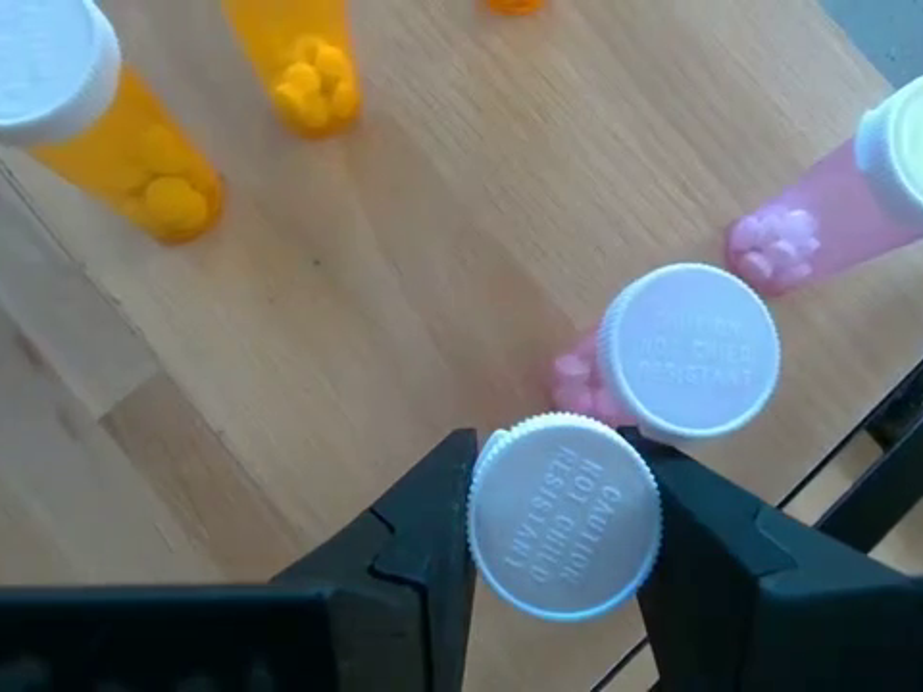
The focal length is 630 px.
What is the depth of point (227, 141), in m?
0.151
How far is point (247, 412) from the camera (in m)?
0.143
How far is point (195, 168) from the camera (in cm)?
13.4
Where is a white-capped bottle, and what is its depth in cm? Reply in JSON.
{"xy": [564, 504], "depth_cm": 8.4}
